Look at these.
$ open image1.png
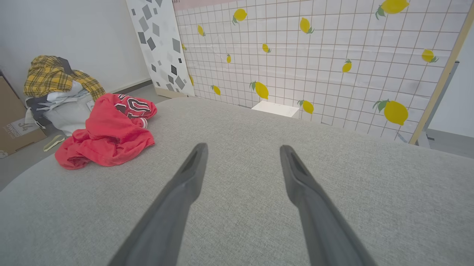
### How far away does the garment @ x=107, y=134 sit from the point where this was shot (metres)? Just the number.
0.334

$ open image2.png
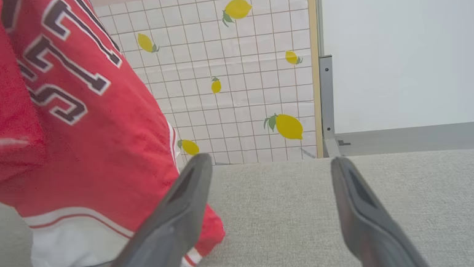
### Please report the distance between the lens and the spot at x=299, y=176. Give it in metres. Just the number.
0.403

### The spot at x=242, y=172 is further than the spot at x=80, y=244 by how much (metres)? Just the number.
0.158

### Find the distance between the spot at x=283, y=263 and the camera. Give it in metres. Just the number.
0.272

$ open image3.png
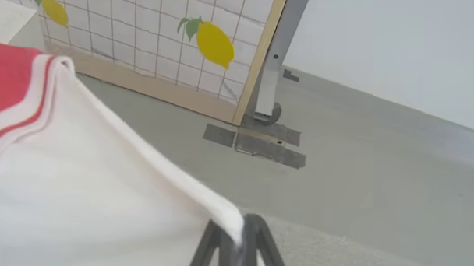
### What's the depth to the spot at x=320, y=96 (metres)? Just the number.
1.102

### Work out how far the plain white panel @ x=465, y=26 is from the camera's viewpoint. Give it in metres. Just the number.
0.866

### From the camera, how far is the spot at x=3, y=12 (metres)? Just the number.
0.807

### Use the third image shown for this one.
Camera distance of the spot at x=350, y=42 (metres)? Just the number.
0.949

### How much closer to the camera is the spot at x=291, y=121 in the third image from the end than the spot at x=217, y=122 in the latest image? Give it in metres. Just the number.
0.560

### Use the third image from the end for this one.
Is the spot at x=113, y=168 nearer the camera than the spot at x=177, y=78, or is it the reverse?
spot at x=113, y=168

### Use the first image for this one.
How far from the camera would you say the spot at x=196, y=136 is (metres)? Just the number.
0.369

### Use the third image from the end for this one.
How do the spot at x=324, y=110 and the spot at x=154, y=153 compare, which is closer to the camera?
spot at x=154, y=153

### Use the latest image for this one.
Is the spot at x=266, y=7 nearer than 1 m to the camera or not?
Yes

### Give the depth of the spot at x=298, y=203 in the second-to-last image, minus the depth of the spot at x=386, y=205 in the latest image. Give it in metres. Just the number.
-0.586

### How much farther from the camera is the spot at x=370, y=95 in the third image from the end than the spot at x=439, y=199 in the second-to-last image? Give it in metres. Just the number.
0.402

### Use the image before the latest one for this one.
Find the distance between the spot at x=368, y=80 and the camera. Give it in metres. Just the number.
1.021

